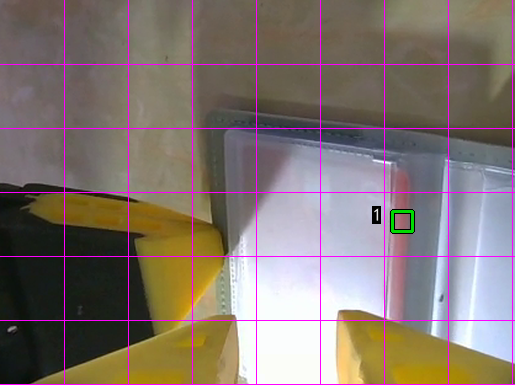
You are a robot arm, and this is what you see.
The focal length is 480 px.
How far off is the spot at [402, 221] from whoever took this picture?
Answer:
12.2 centimetres
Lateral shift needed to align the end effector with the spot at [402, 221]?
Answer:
Right: 3.0 centimetres
